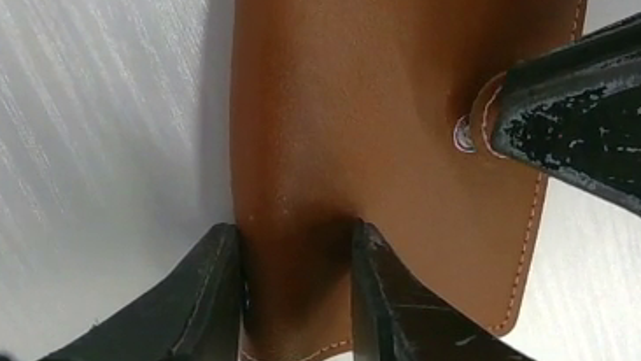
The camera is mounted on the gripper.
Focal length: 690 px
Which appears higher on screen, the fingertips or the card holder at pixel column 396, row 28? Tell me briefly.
The card holder at pixel column 396, row 28 is higher in the photo.
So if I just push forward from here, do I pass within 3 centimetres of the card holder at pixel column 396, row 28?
No.
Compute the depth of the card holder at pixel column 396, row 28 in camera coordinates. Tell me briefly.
That's 13.6 centimetres.
